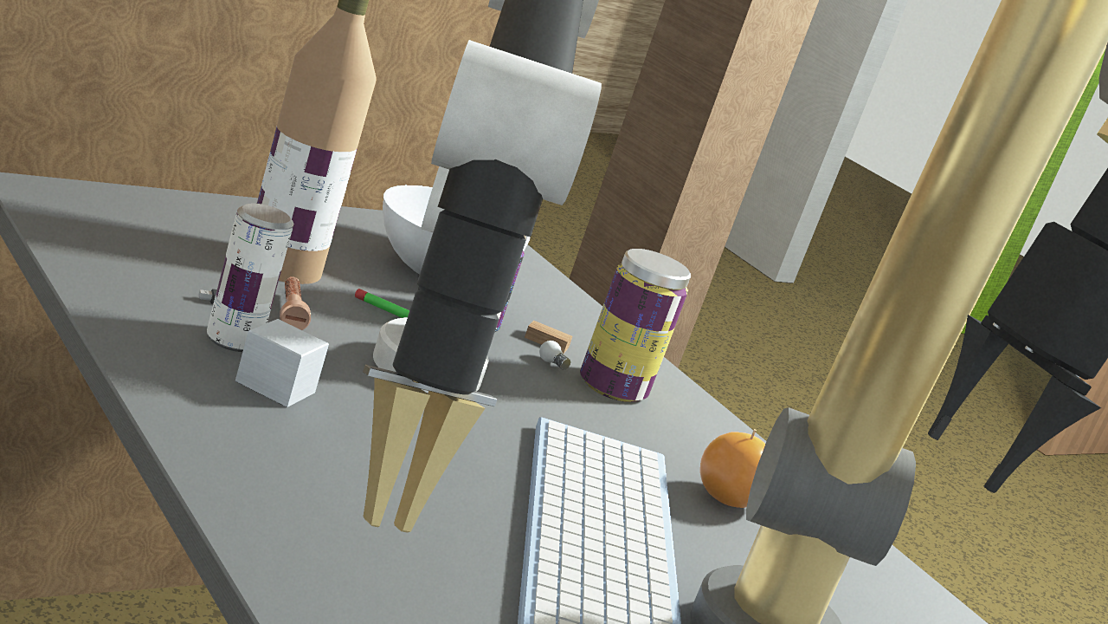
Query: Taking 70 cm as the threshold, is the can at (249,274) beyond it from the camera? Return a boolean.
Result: True
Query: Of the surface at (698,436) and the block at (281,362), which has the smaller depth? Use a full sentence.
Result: Comparing how far the surface at (698,436) and the block at (281,362) are from the camera, the nearer is the block at (281,362).
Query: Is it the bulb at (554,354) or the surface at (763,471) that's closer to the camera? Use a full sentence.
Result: In the comparison between the bulb at (554,354) and the surface at (763,471), the closer to the camera is the surface at (763,471).
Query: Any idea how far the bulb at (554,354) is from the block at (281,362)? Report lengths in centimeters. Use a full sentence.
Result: distance from the bulb at (554,354) to the block at (281,362) is roughly 37 cm
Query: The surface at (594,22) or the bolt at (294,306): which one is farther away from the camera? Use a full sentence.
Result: Seen from the camera, of the surface at (594,22) and the bolt at (294,306) the further one is the surface at (594,22).
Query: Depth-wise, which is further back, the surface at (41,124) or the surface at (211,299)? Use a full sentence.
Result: Of the surface at (41,124) and the surface at (211,299), the one with the larger depth is the surface at (41,124).
